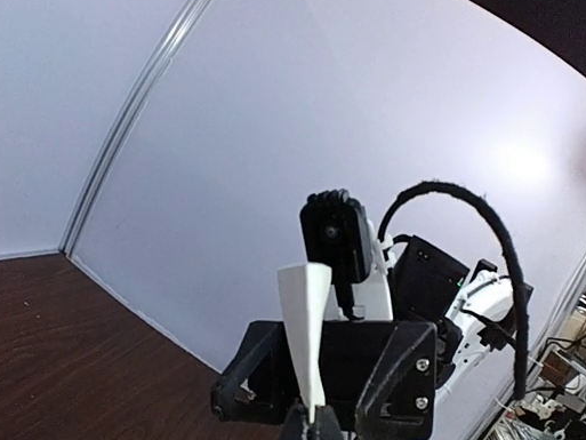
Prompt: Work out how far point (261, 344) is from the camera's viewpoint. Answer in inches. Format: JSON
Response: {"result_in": 7.8}

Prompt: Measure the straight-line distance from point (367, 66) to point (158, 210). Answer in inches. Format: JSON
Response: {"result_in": 21.0}

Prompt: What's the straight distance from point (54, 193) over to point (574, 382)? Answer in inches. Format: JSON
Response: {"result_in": 46.9}

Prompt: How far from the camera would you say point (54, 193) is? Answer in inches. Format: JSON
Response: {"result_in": 28.2}

